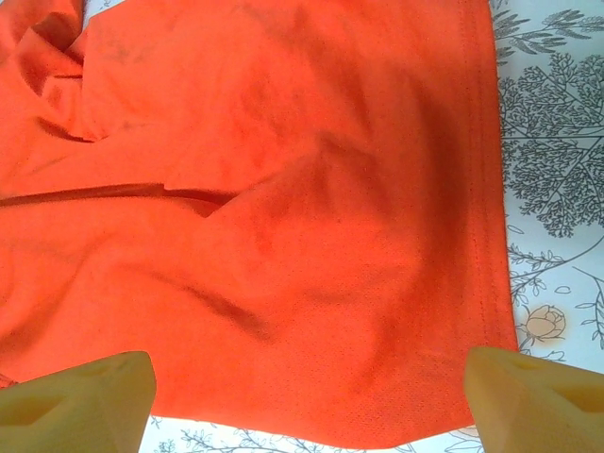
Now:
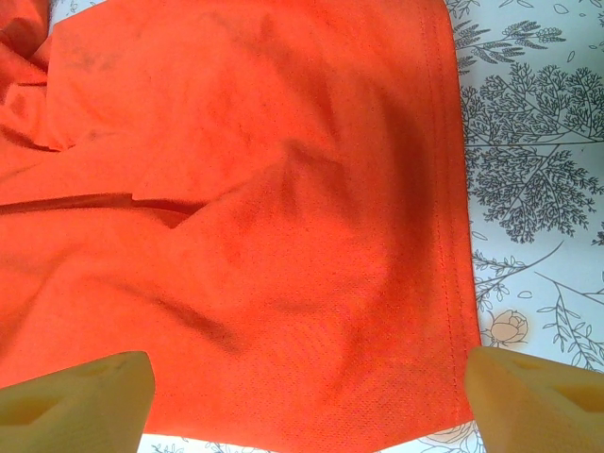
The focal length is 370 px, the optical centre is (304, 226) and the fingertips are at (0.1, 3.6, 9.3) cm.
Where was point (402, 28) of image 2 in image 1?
[439, 18]
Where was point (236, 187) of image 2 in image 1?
[268, 178]
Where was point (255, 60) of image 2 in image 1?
[287, 52]
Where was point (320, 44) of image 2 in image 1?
[354, 35]
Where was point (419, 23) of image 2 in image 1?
[457, 13]
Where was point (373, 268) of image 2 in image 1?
[406, 260]
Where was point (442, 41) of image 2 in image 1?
[480, 31]
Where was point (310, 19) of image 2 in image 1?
[344, 9]
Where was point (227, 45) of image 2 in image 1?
[260, 37]
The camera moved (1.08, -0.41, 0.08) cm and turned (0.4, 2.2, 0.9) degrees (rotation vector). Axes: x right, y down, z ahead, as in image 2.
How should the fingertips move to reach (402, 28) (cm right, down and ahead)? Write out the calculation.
Match in image 1: (439, 18)
Lens distortion: small, but the parallax is too slight for a reliable depth
Estimated depth ≈ 22.4 cm
Right of the camera = (x - centre x) · depth / focal length = (402 - 304) · 22.4 / 370 = 5.9 cm
Down from the camera = (y - centre y) · depth / focal length = (28 - 226) · 22.4 / 370 = -12.0 cm
From the fingertips = (right, down, depth) - fingertips = (5.9, -12.0, 22.4) - (0.1, 3.6, 9.3) = (5.8, -15.6, 13.1) cm
Would closing now pinch that exact spot? no
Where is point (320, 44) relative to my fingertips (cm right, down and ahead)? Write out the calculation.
Match in image 1: (354, 35)
Lens distortion: small
With the camera's turn undone = (354, 35) rotated by (-0.4, -2.2, -0.9) degrees = (336, 38)
Parallax in x = 336 - 320 = 16 px
Pixels from centre = 336 - 304 = 32 px
Depth = (focal length · move right - pixels from centre · move ahead) / parallax = (370 · 1.08 - 32 · 0.08) / 16 = (399.6 - 2.56) / 16 = 397.04 / 16 = 24.8 cm
Right of the camera = (x - centre x) · depth / focal length = (320 - 304) · 24.8 / 370 = 1.1 cm
Down from the camera = (y - centre y) · depth / focal length = (44 - 226) · 24.8 / 370 = -12.2 cm
From the fingertips = (right, down, depth) - fingertips = (1.1, -12.2, 24.8) - (0.1, 3.6, 9.3) = (1.0, -15.8, 15.5) cm
Would closing now pinch that exact spot? no
